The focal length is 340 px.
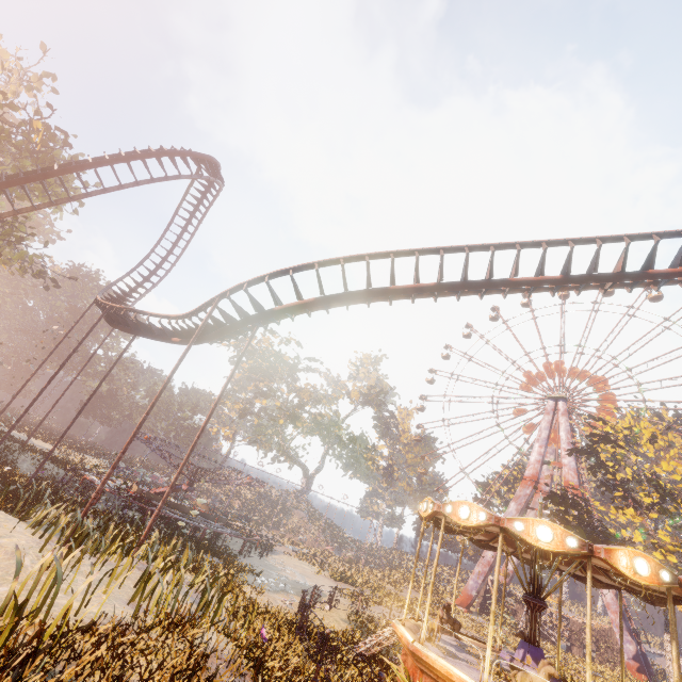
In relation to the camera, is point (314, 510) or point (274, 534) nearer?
point (274, 534)

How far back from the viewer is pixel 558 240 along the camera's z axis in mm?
12266

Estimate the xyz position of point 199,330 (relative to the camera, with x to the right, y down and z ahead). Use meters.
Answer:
(-5.52, -0.40, 13.32)

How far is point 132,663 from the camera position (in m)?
4.55

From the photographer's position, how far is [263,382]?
2232 inches

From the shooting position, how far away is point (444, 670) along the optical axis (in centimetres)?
819

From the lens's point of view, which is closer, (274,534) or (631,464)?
(631,464)

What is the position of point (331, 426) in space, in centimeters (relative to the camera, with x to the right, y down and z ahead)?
(-151, 1432, 5694)

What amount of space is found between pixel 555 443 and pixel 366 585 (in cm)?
3232

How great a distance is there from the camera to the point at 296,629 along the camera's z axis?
1082 cm

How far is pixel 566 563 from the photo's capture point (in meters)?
12.2

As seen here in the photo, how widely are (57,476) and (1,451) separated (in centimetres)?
327

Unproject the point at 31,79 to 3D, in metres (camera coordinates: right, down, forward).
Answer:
(-21.89, -18.50, 24.11)

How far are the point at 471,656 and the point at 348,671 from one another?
13.8 feet

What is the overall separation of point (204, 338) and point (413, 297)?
31.9 feet

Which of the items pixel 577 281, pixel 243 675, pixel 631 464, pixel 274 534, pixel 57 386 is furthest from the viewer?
pixel 57 386

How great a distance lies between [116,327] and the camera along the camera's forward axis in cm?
2020

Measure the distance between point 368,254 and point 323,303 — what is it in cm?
247

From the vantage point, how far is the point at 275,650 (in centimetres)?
887

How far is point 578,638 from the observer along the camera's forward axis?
32719 millimetres

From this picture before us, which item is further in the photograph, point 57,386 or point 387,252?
point 57,386

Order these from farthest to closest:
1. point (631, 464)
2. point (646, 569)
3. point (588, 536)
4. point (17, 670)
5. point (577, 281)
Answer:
1. point (631, 464)
2. point (588, 536)
3. point (577, 281)
4. point (646, 569)
5. point (17, 670)

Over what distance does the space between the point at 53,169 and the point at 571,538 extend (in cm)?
2751
